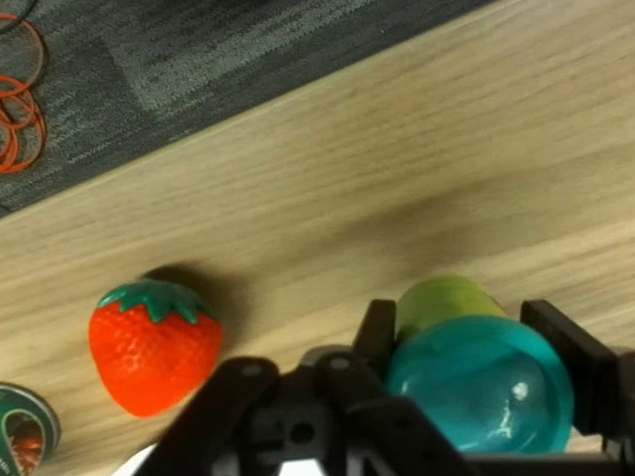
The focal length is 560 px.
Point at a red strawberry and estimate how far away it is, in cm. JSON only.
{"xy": [155, 329], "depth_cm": 18.6}
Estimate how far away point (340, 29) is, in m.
1.181
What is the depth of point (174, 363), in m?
0.189
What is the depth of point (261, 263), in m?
0.217
